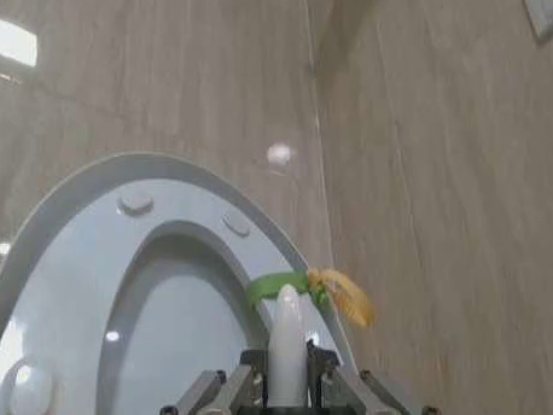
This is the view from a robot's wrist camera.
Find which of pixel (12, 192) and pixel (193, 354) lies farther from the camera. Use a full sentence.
Of pixel (12, 192) and pixel (193, 354), the one farther from the camera is pixel (12, 192).
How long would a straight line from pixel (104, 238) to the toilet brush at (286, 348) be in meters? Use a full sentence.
Taking depth into account, pixel (104, 238) and the toilet brush at (286, 348) are 0.304 meters apart.
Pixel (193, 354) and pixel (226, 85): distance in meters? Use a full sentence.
The direct distance between pixel (193, 354) and pixel (226, 85) works out to 0.696 meters.
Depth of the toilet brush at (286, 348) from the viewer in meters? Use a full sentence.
Relative to the camera, the toilet brush at (286, 348) sits at a depth of 0.186 meters.
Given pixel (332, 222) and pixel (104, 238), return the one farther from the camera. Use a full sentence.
In terms of distance to the camera, between pixel (332, 222) and pixel (104, 238) the larger belongs to pixel (332, 222).
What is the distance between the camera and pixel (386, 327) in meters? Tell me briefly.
From the lens, pixel (386, 327) is about 0.829 meters away.
